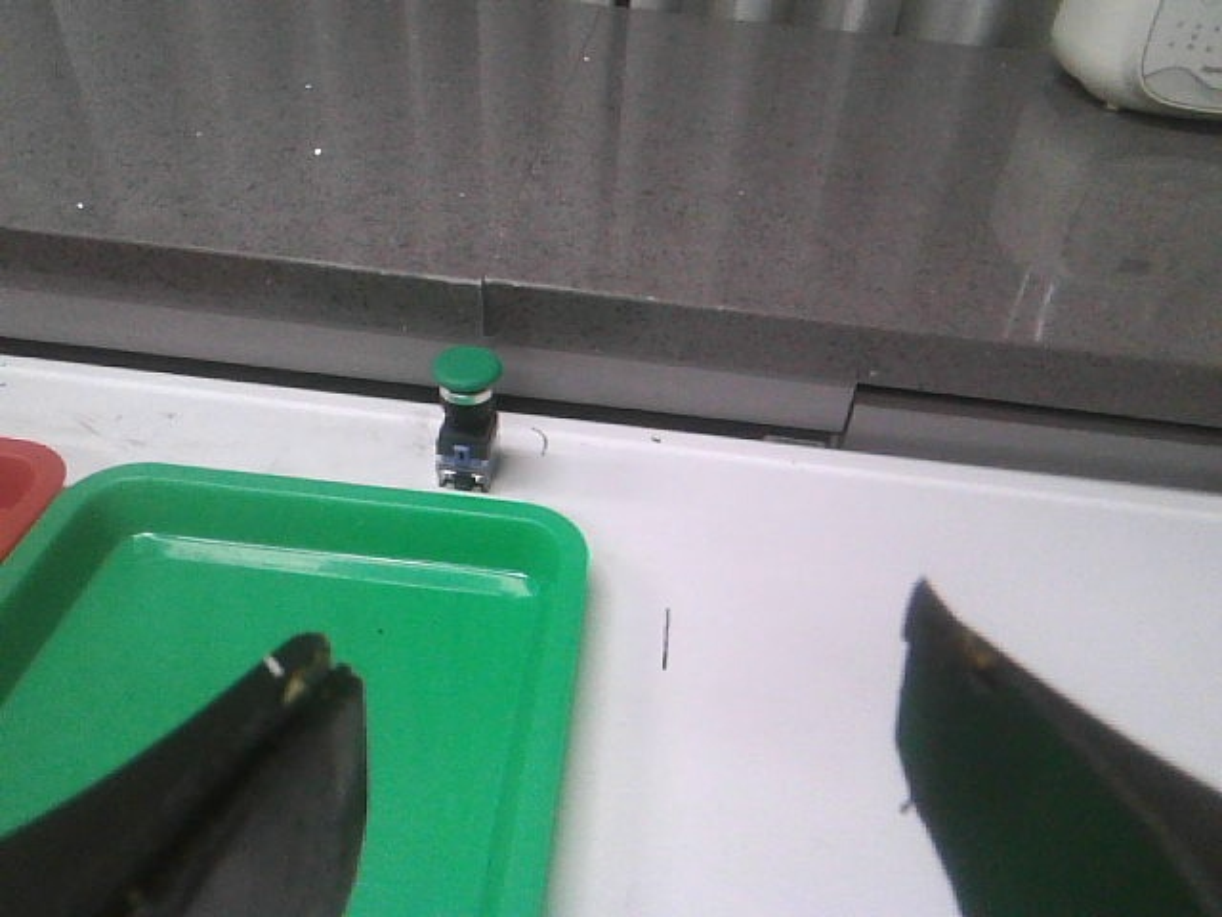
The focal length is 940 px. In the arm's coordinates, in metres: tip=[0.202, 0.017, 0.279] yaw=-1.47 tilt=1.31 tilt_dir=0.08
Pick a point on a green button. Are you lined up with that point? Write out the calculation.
Green button: at (466, 411)
Where the gripper would land if it went straight down: below the picture
Gap right in the picture ≈ -0.071 m
Gap up in the picture ≈ 0.342 m
Picture right, in the arm's axes = (cos(yaw), sin(yaw)) = (cos(-1.47), sin(-1.47)) = (0.101, -0.995)
Picture up, in the arm's axes = (-sin(yaw), cos(yaw)) = (0.995, 0.101)
Move = gap right × picture right + gap up × picture up = -0.071 × (0.101, -0.995) + 0.342 × (0.995, 0.101) = (0.333, 0.105) m
Target = tip + move = (0.202, 0.017) + (0.333, 0.105) = (0.535, 0.122) m
Distance to move = √(0.333² + 0.105²) = 0.349 m
Lined up (within 0.02 m)? 0.349 ≥ 0.02, so no
